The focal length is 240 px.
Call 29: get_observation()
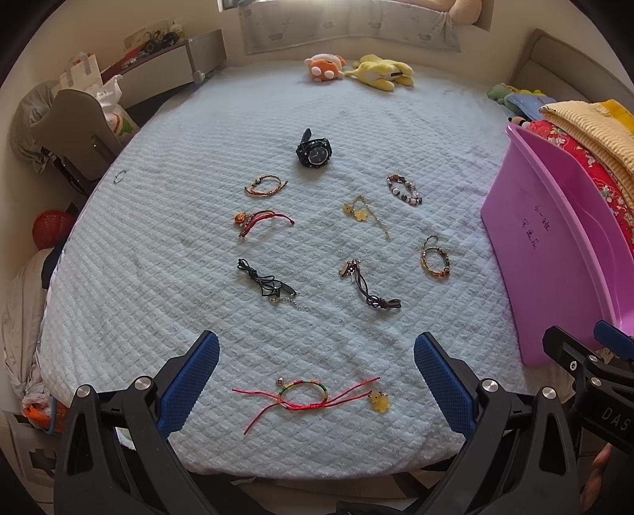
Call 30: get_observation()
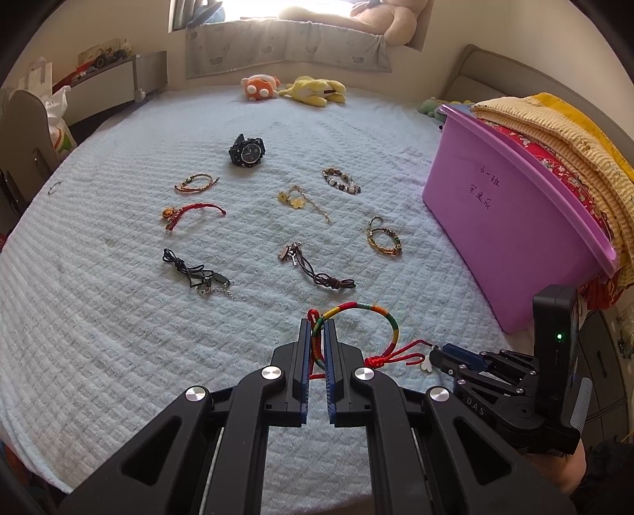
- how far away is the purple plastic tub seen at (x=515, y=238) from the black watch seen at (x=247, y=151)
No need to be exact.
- 44cm
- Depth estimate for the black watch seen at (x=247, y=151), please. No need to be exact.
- 40cm
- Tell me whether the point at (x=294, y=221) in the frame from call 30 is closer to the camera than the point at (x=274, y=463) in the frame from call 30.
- no
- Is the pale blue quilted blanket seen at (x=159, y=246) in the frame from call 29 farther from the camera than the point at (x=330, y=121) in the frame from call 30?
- no
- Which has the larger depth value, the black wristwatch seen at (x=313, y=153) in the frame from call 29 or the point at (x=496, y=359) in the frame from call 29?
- the black wristwatch seen at (x=313, y=153) in the frame from call 29
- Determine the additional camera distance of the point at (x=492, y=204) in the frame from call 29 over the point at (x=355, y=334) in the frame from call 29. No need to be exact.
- 5cm
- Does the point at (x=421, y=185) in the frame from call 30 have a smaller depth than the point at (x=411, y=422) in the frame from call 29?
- no
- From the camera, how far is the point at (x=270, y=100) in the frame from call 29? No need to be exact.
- 62cm
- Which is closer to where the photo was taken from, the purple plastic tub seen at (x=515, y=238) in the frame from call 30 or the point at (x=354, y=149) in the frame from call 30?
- the purple plastic tub seen at (x=515, y=238) in the frame from call 30
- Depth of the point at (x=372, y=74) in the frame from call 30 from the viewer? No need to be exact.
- 110cm
